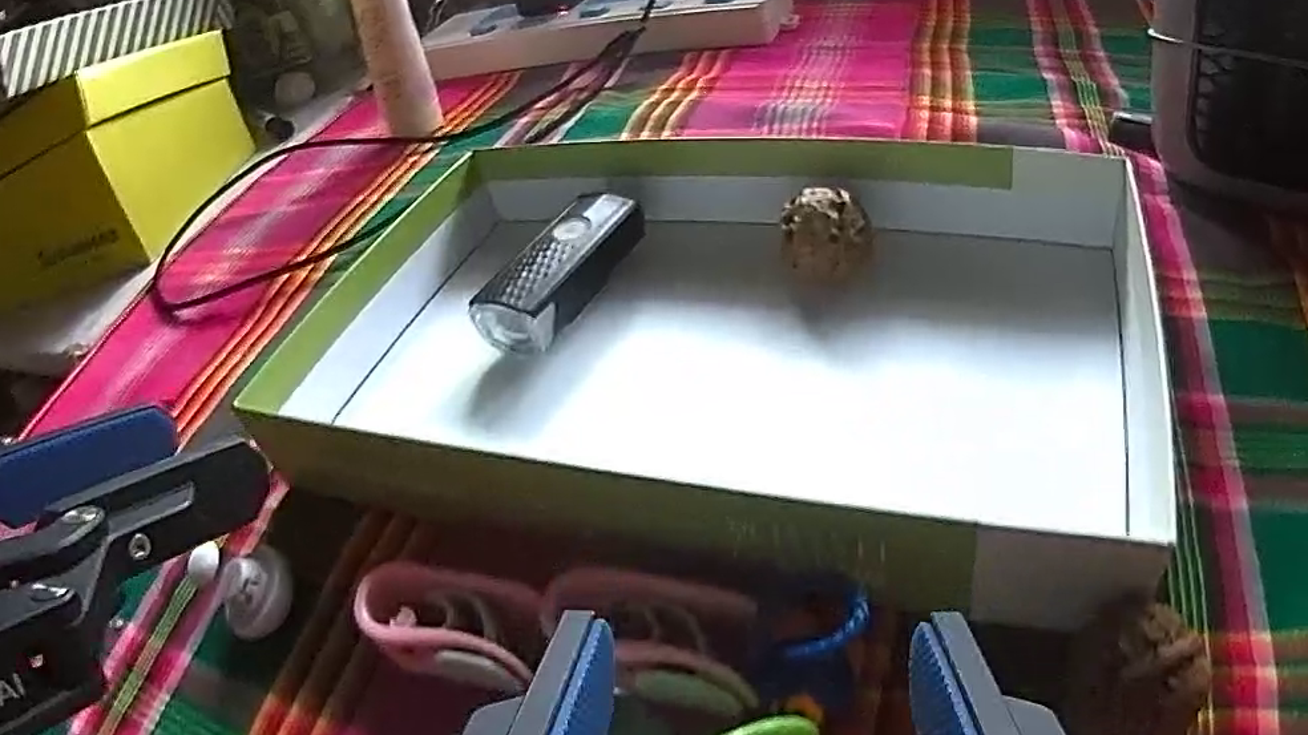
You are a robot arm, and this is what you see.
In a depth visualization where nearer surfaces are drawn brighter, which would appear darker, the power strip seen at (734, 7) or the walnut seen at (823, 222)?
(a) the power strip
(b) the walnut
=> a
If the power strip seen at (734, 7) were picked up and set down right beside the walnut seen at (823, 222), would it have moved mostly toward the camera or away from the camera?
(a) away from the camera
(b) toward the camera
=> b
In a 1x2 grid whose cells are indexed by increasing x, which cell contains the yellow box seen at (92, 174), column 0 or column 1?
(a) column 1
(b) column 0
=> b
